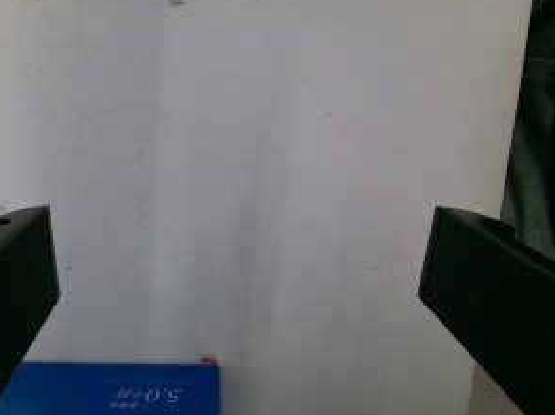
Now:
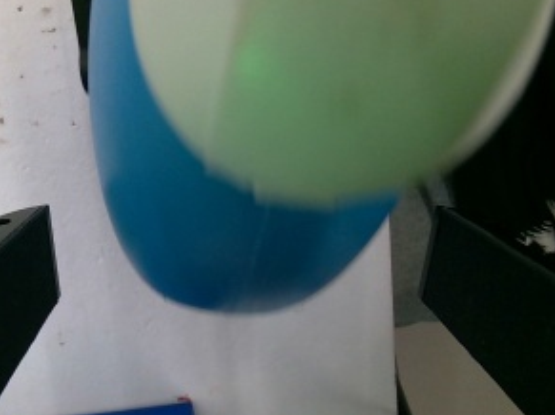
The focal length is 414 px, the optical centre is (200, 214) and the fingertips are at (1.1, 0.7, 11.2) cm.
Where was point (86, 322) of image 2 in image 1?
[105, 244]
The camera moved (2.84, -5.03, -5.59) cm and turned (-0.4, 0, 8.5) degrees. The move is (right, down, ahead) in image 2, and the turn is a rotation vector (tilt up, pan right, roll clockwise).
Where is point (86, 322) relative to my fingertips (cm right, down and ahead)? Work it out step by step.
In image 1: (105, 244)
Lens distortion: small
With the camera's turn undone = (105, 244) rotated by (0.4, 0, -8.5) degrees = (110, 255)
Disparity in y = 255 - 322 = -67 px
Pixels from centre = 255 - 214 = 41 px
Depth = (focal length * move down - pixels from centre * move ahead) / disparity = (414 * (-5.03) - 41 * (-5.59)) / (-67) = (-2082.42 - (-229.19)) / (-67) = -1853.23 / (-67) = 27.7 cm
Right of the camera = (x - centre x) * depth / focal length = (86 - 200) * 27.7 / 414 = -7.6 cm
Down from the camera = (y - centre y) * depth / focal length = (322 - 214) * 27.7 / 414 = 7.2 cm
From the fingertips = (right, down, depth) - fingertips = (-7.6, 7.2, 27.7) - (1.1, 0.7, 11.2) = (-8.7, 6.5, 16.5) cm
Between the fingers? no
